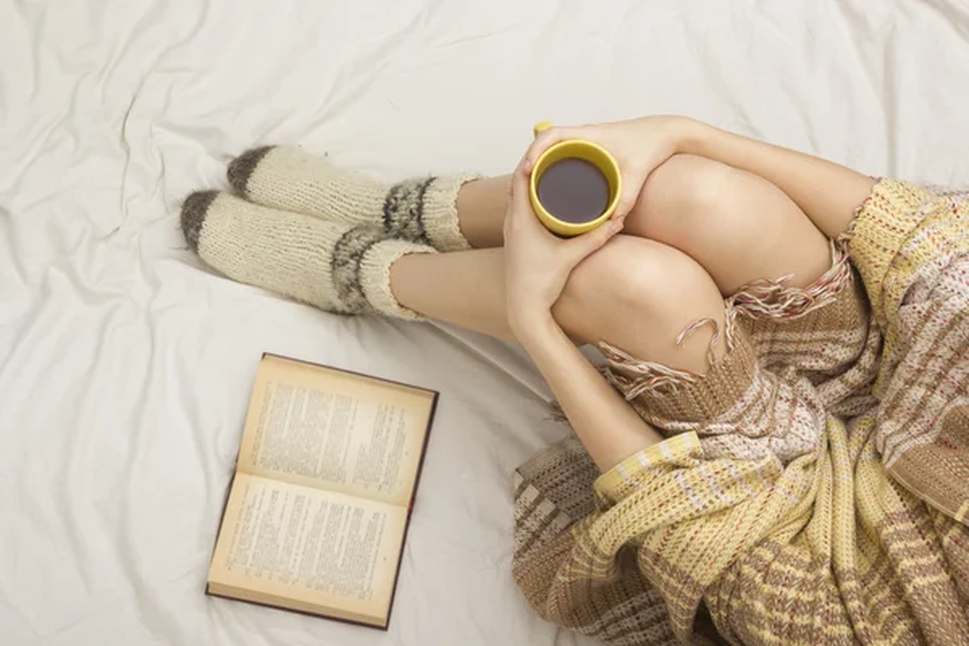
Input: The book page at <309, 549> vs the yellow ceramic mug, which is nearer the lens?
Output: yellow ceramic mug
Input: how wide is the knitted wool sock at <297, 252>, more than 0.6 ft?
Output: no
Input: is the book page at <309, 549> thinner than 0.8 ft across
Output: yes
